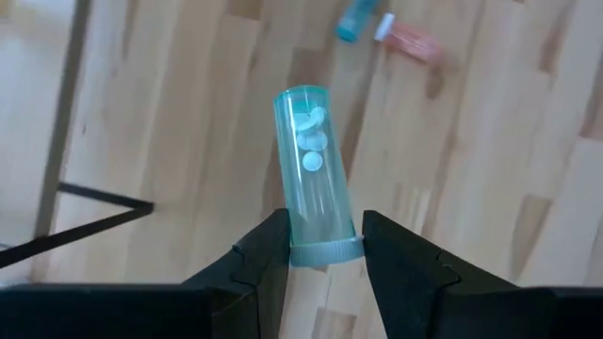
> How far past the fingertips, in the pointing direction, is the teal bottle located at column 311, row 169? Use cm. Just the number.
0.8
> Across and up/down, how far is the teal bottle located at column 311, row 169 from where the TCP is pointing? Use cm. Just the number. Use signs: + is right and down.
(-0.7, -1.8)
